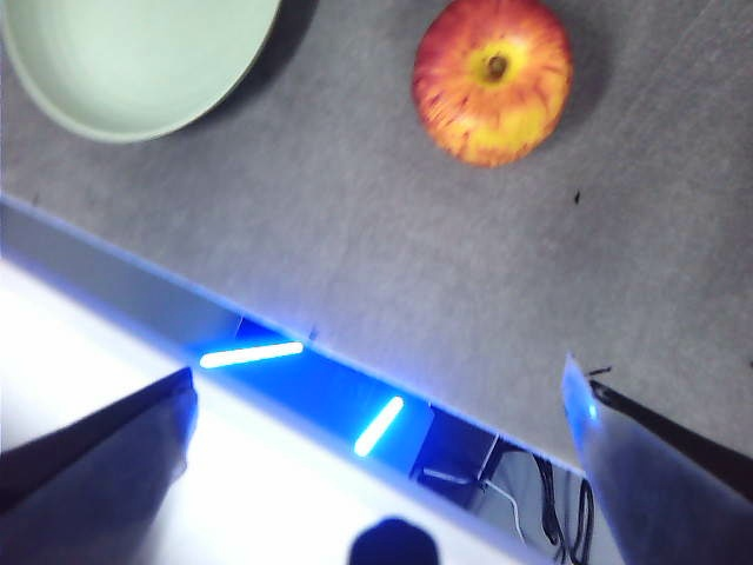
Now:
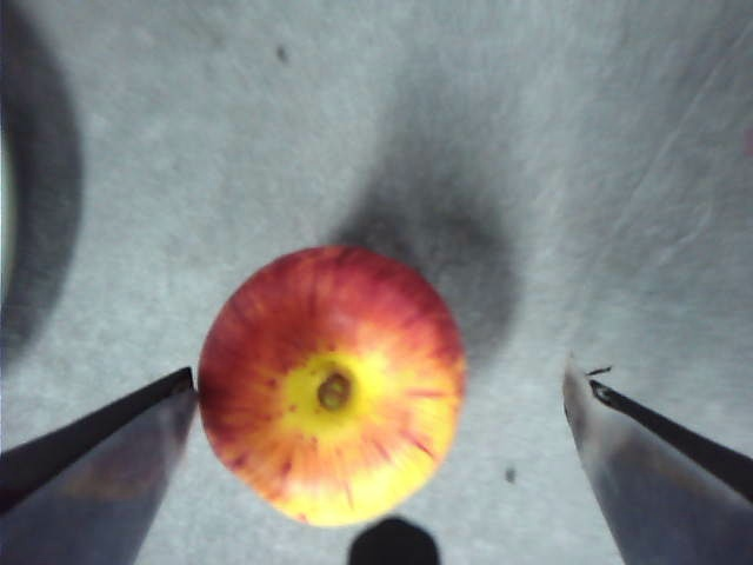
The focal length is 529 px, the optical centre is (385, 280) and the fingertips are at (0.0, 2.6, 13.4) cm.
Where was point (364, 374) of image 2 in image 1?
[517, 57]
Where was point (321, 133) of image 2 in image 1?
out of view
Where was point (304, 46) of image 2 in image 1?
out of view
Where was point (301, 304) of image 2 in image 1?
[490, 6]
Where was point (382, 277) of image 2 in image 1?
[536, 2]
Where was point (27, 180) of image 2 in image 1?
out of view
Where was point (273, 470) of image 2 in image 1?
[457, 101]
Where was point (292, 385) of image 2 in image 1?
[475, 57]
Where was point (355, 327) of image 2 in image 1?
[518, 24]
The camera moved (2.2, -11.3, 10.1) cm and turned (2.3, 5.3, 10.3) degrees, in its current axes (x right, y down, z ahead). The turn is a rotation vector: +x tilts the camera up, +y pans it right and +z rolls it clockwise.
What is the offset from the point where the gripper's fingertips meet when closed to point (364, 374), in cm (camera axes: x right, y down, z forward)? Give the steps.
Same point in image 1: (517, 57)
Lens distortion: small
With the camera's turn undone = (517, 57) rotated by (-2.3, -5.3, -10.3) degrees = (426, 70)
Parallax in y = 70 − 374 = -304 px
Pixels from centre = 70 − 280 = -210 px
Depth = (focal length × move down − pixels from centre × move ahead) ÷ parallax = (529 × (-11.3) − (-210) × 10.1) ÷ (-304) = (-5977.7 − (-2121)) ÷ (-304) = -3856.7 ÷ (-304) = 12.7 cm
Right of the camera = (x − centre x) × depth ÷ focal length = (364 − 385) × 12.7 ÷ 529 = -0.5 cm
Down from the camera = (y − centre y) × depth ÷ focal length = (374 − 280) × 12.7 ÷ 529 = 2.3 cm
Offset = (right, down, depth) − fingertips = (-0.5, 2.3, 12.7) − (0.0, 2.6, 13.4) = (-0.5, -0.3, -0.7) cm
Would closing now pinch that exact spot? yes
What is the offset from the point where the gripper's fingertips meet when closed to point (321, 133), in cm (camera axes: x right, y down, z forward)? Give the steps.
Same point in image 1: out of view, so can't triangulate
Depth by eye ≈ 18.8 cm
Right of the camera = (x − centre x) × depth ÷ focal length = (321 − 385) × 18.8 ÷ 529 = -2.3 cm
Down from the camera = (y − centre y) × depth ÷ focal length = (133 − 280) × 18.8 ÷ 529 = -5.2 cm
Offset = (right, down, depth) − fingertips = (-2.3, -5.2, 18.8) − (0.0, 2.6, 13.4) = (-2.3, -7.8, 5.4) cm
Would closing now pinch that exact spot? no
